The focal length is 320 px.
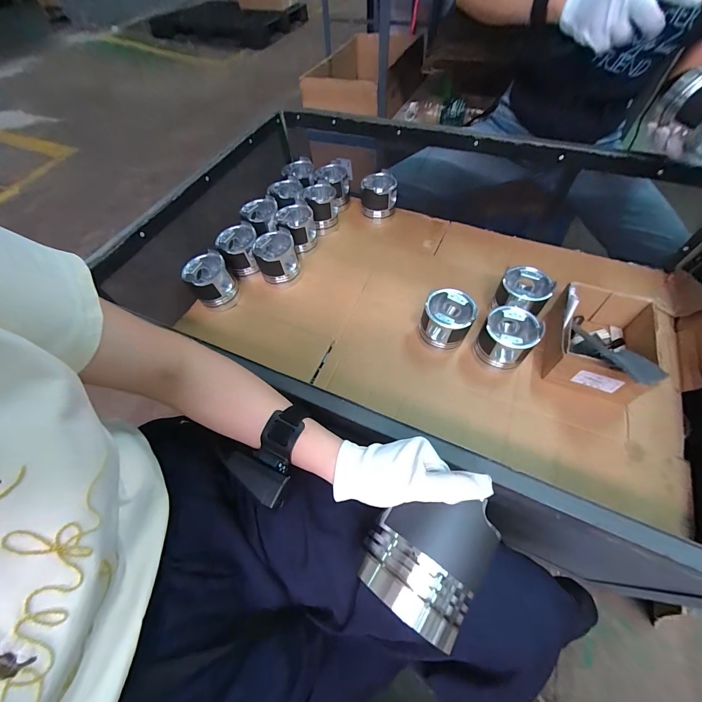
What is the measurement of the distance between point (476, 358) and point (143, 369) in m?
0.581

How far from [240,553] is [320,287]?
592 millimetres

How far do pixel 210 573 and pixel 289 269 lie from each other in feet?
1.993

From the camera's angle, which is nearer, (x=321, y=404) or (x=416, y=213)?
(x=321, y=404)

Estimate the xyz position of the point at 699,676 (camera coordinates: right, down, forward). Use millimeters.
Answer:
(763, 711, 709)

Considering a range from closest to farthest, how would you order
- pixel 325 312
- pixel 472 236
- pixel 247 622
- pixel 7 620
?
pixel 7 620 → pixel 247 622 → pixel 325 312 → pixel 472 236

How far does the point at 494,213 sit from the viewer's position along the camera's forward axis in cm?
90.1

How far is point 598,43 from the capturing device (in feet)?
1.581

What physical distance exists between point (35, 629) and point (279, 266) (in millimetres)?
657

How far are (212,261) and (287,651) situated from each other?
70.9 centimetres

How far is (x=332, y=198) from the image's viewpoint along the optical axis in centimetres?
84.1

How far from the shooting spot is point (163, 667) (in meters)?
0.275

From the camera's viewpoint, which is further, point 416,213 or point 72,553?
point 416,213

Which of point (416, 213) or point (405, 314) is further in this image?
point (416, 213)

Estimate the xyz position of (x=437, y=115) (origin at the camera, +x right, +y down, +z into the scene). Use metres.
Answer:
(0.369, -1.012, 1.356)

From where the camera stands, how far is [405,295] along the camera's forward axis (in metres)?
0.772

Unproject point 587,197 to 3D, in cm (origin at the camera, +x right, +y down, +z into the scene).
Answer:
(64.7, -42.3, 87.1)

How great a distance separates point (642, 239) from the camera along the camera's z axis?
768 mm

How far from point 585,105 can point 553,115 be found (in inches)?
2.77

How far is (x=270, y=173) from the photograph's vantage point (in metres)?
1.042

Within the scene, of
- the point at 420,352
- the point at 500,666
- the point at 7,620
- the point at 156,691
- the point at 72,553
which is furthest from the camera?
the point at 420,352

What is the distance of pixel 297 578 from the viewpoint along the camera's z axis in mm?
345

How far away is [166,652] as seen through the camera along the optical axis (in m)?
0.278
